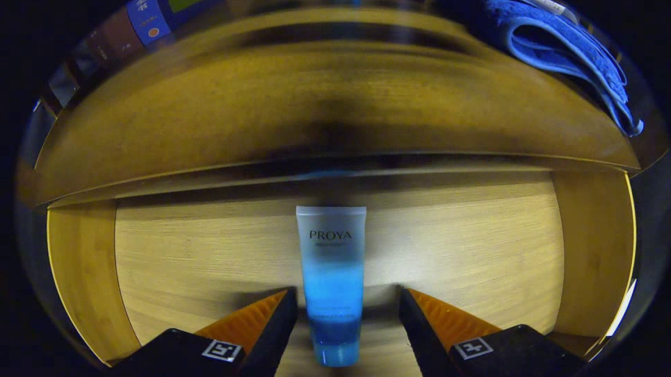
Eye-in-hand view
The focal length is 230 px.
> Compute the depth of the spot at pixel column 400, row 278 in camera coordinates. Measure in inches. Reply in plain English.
By my estimate, the spot at pixel column 400, row 278 is 5.6 inches from the camera.
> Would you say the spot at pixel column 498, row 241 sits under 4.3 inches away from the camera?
no
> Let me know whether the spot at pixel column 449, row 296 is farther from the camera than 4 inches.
yes
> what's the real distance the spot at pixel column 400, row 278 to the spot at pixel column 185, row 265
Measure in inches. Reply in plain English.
The spot at pixel column 400, row 278 and the spot at pixel column 185, row 265 sit about 6.8 inches from each other.
